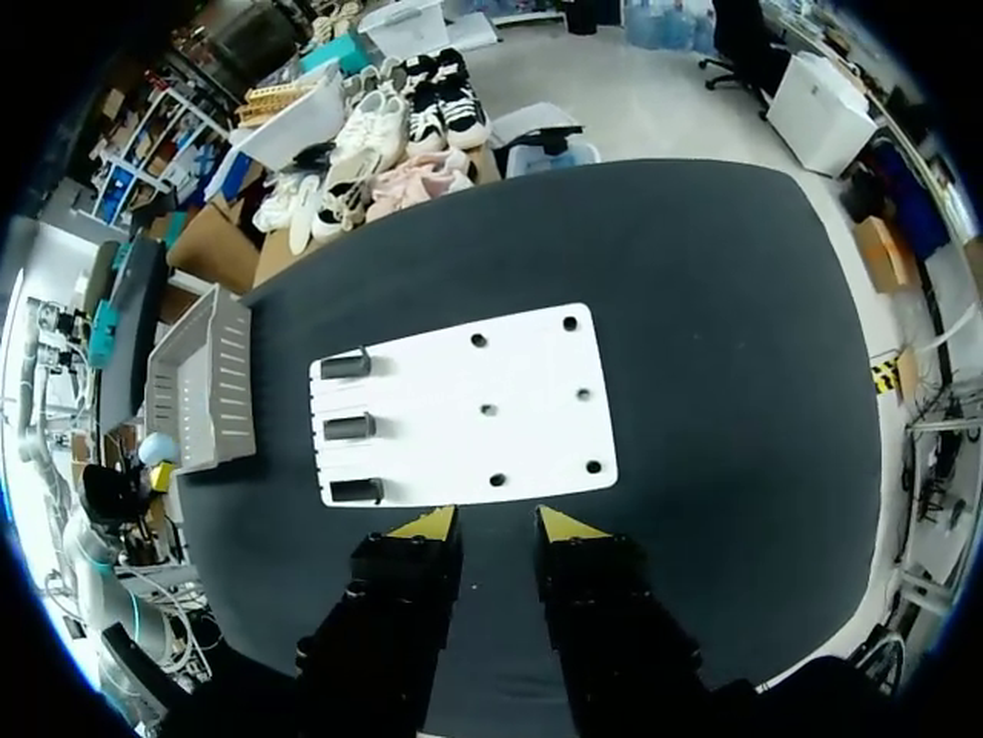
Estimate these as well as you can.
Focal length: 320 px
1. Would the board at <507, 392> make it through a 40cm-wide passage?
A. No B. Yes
B
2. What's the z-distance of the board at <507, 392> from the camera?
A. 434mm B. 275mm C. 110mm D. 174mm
B
